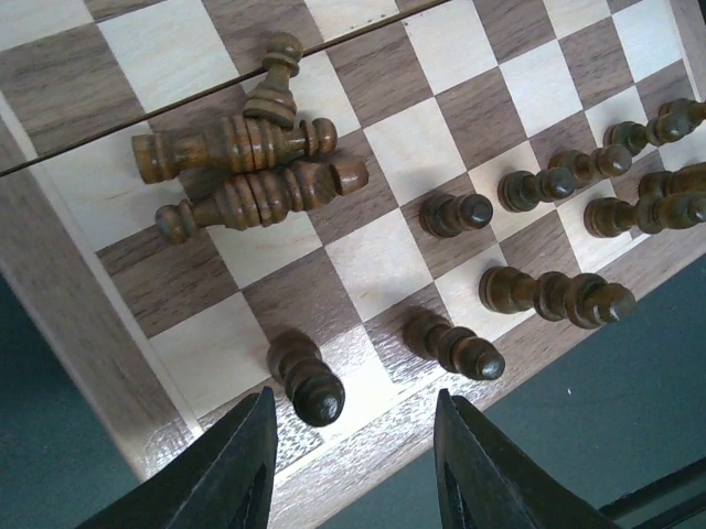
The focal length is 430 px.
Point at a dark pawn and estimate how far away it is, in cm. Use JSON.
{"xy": [314, 391], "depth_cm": 9.9}
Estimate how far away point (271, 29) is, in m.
0.138
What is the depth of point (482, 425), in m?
0.075
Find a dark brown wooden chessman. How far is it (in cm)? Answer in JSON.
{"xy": [585, 300], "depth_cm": 12.0}
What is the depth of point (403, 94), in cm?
15.1
